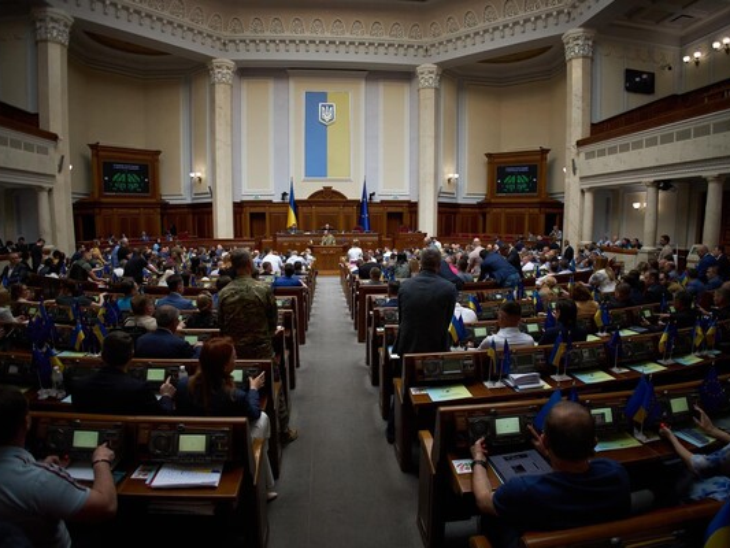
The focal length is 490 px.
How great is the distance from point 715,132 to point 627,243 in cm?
441

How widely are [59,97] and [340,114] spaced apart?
990 cm

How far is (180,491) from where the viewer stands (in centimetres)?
242

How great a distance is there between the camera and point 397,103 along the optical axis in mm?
20430

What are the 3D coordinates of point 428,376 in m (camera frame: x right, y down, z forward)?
(0.48, 0.78, 3.74)

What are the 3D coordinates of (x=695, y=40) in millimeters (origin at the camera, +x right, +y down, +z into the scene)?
(11377, -8045, 16907)

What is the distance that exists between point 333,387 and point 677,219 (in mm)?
14938

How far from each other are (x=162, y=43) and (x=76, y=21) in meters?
2.72

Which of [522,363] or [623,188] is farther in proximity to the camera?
[623,188]

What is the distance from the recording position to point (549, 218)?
2017 centimetres

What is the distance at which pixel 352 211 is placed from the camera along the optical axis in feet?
66.9

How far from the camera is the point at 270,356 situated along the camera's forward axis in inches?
162

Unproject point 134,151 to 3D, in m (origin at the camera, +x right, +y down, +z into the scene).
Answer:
(-9.16, -4.87, 19.67)

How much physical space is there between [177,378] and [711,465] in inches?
127

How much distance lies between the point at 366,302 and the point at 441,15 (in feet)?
52.8

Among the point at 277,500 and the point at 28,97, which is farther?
the point at 28,97

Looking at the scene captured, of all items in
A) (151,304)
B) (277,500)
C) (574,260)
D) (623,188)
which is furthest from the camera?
(623,188)

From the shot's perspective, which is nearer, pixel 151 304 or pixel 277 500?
pixel 277 500

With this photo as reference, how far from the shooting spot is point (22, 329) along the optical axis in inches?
186

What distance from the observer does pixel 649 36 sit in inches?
664

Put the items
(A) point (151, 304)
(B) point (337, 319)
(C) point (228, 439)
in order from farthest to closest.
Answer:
(B) point (337, 319), (A) point (151, 304), (C) point (228, 439)

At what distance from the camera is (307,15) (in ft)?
62.2

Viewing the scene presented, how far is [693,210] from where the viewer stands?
1555 centimetres
